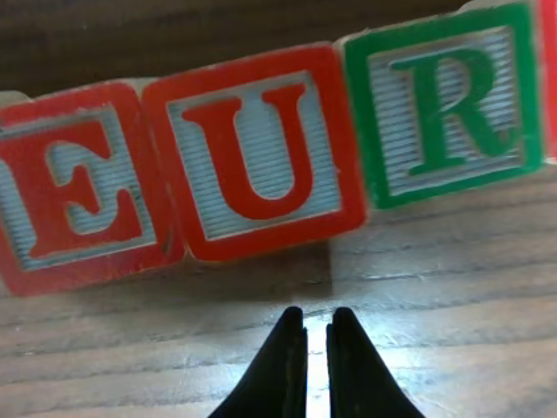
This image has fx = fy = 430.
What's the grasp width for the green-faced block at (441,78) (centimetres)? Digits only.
2.9
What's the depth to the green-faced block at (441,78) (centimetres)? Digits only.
6.7
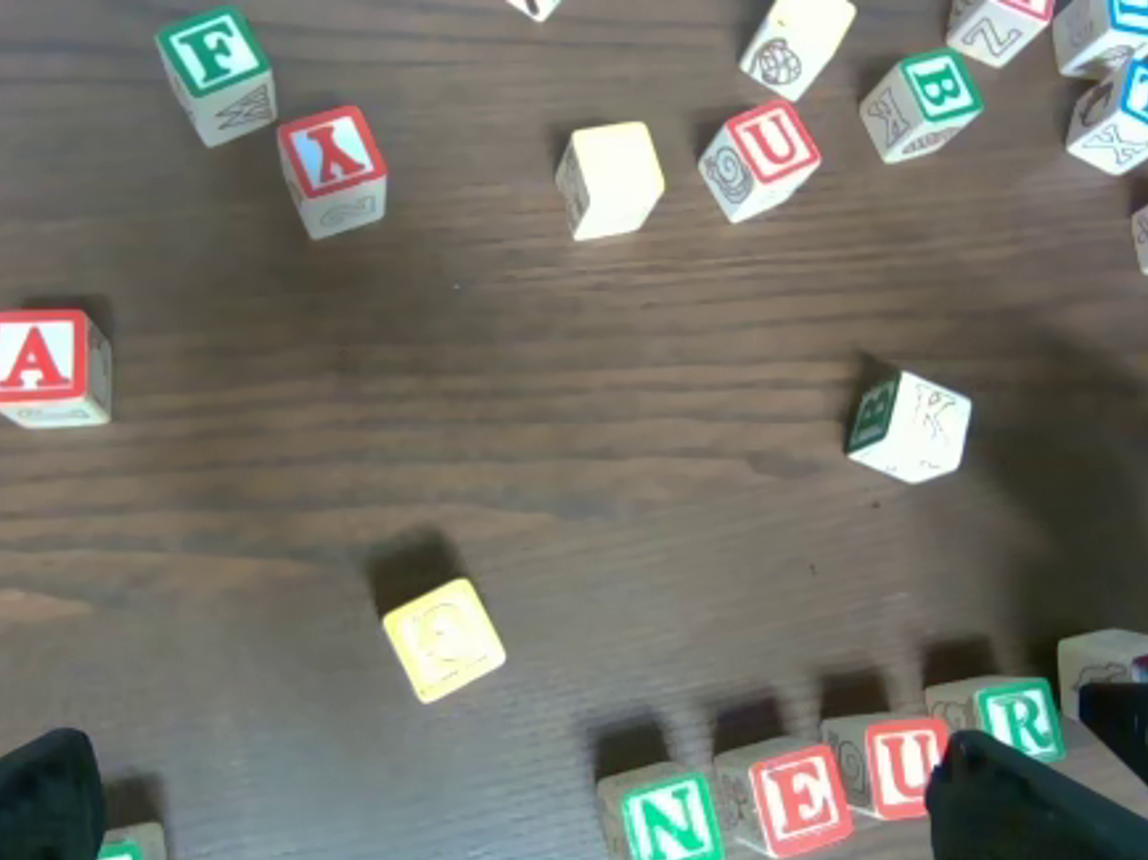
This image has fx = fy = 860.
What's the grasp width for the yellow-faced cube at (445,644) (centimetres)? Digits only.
3.0
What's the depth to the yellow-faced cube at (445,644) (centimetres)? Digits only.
27.0
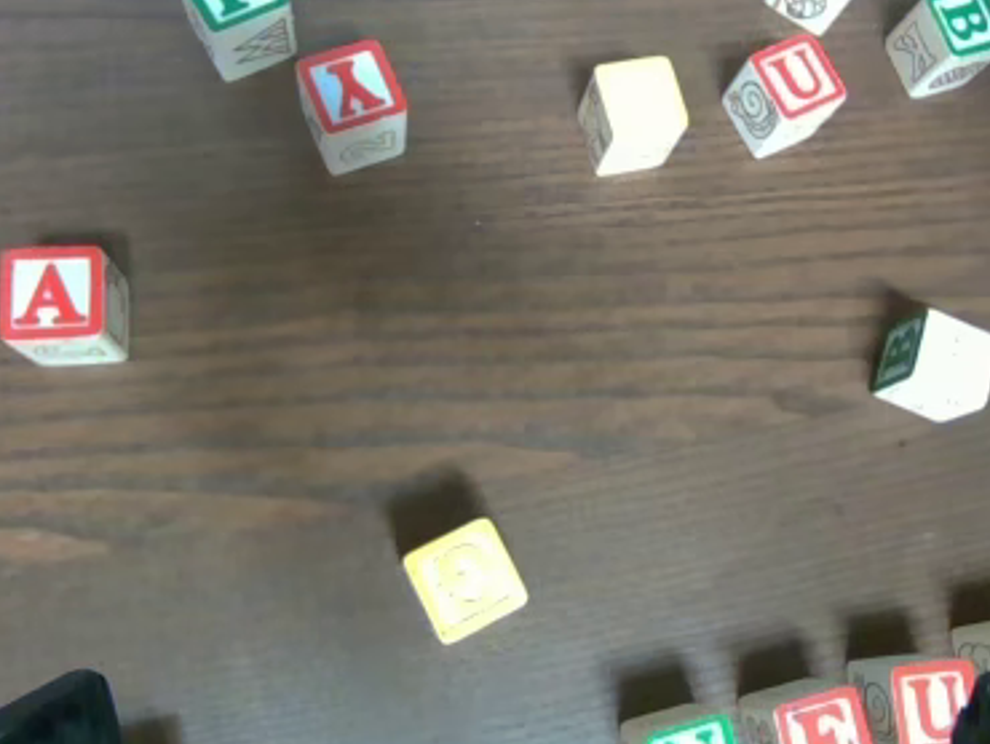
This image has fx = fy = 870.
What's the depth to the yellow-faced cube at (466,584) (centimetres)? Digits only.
27.0
